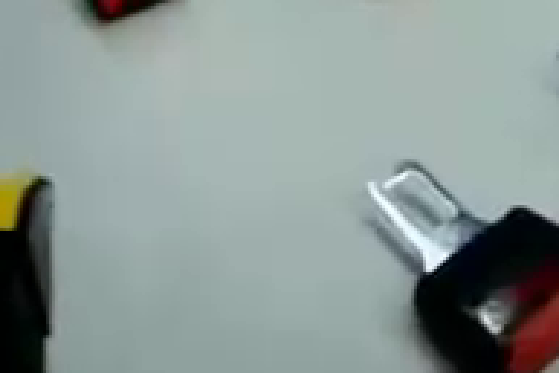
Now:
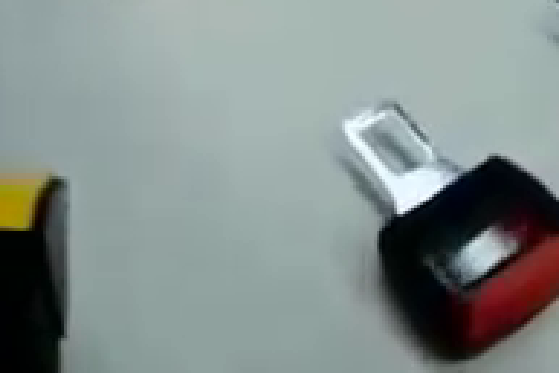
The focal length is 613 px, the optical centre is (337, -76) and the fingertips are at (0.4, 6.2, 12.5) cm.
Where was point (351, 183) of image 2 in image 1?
[381, 244]
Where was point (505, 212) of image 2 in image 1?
[534, 258]
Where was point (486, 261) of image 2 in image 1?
[520, 306]
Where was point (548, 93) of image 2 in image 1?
[557, 146]
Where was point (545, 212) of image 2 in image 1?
out of view
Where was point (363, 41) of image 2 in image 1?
[373, 104]
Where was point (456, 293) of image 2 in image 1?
[495, 338]
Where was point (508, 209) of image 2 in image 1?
[536, 256]
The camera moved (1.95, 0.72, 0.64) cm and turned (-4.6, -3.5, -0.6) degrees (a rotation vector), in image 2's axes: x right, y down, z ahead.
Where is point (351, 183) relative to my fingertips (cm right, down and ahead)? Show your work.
Same point in image 1: (381, 244)
Lens distortion: noticeable, but triangulation still works here
With the camera's turn undone = (381, 244) rotated by (4.6, 3.5, 0.6) degrees = (414, 186)
Parallax in x = 414 − 351 = 63 px
Pixels from centre = 414 − 337 = 77 px
Depth = (focal length × move right − pixels from centre × move ahead) ÷ parallax = (613 × 1.95 − 77 × 0.64) ÷ 63 = (1195.35 − 49.28) ÷ 63 = 1146.07 ÷ 63 = 18.2 cm
Right of the camera ≈ 0.4 cm
Down from the camera ≈ 8.3 cm
From the fingertips = (right, down, depth) − fingertips = (0.4, 8.3, 18.2) − (0.4, 6.2, 12.5) = (0.0, 2.1, 5.7) cm
Would closing now pinch that exact spot? no
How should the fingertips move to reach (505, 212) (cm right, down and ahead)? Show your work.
Same point in image 1: (534, 258)
Lens distortion: too large to triangulate
Depth by eye ≈ 14.8 cm
Right of the camera ≈ 4.5 cm
Down from the camera ≈ 7.8 cm
From the fingertips = (right, down, depth) − fingertips = (4.5, 7.8, 14.8) − (0.4, 6.2, 12.5) = (4.1, 1.6, 2.3) cm
Would closing now pinch that exact spot? no
